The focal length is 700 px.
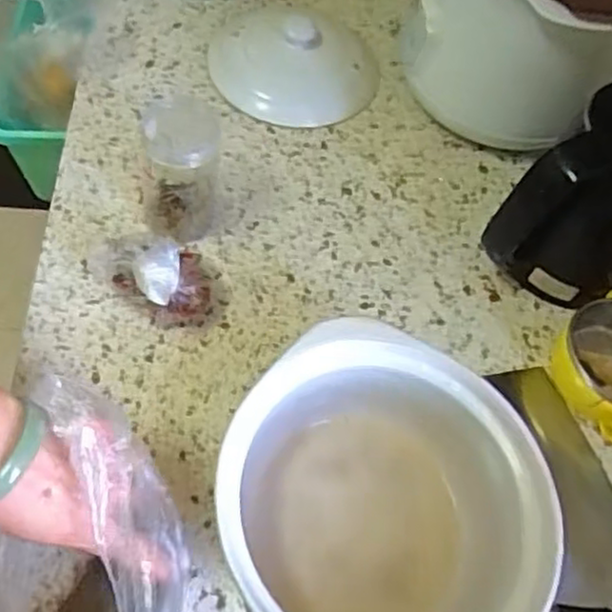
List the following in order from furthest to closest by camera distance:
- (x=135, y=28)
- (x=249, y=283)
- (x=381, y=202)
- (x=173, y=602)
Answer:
(x=135, y=28), (x=381, y=202), (x=249, y=283), (x=173, y=602)

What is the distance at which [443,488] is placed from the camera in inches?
21.66

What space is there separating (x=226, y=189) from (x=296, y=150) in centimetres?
8.9

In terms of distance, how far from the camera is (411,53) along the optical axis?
2.264ft

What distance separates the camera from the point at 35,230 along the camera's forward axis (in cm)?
147.2

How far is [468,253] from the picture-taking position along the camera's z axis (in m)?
0.67

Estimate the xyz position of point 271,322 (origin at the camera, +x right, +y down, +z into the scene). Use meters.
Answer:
(-0.030, 0.012, 0.599)

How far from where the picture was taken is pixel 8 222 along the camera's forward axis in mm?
1461

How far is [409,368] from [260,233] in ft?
0.69

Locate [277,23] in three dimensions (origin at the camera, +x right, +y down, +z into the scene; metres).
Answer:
(-0.031, -0.304, 0.726)

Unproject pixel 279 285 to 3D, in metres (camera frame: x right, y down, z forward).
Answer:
(-0.025, -0.020, 0.619)

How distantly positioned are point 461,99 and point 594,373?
0.30m

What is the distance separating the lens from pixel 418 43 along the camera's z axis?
0.67 metres

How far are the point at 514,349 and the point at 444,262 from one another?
0.10 meters

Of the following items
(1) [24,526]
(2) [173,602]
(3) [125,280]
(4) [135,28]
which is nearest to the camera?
(1) [24,526]

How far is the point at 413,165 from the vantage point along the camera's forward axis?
2.335 feet

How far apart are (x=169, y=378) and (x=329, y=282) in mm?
166

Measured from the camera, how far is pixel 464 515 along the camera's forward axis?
0.54 meters

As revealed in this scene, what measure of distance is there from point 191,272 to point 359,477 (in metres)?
0.20

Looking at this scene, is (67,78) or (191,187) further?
(67,78)

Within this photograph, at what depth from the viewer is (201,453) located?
0.54 meters

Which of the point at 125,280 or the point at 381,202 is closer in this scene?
the point at 125,280

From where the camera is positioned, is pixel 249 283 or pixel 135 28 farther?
pixel 135 28
